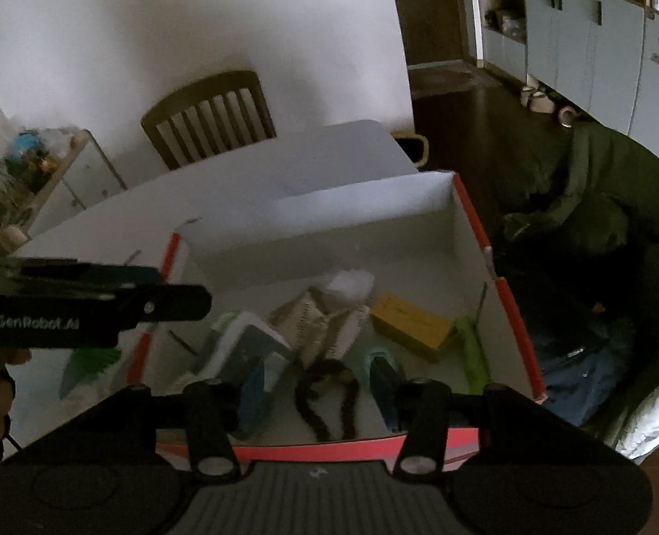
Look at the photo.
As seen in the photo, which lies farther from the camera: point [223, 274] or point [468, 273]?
point [223, 274]
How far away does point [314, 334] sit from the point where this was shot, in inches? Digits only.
11.2
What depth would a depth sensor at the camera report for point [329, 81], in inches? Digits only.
45.0
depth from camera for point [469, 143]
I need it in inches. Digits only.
67.4
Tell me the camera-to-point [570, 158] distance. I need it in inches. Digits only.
18.9
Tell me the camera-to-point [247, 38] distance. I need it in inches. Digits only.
38.0
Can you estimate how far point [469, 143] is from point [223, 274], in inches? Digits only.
69.4
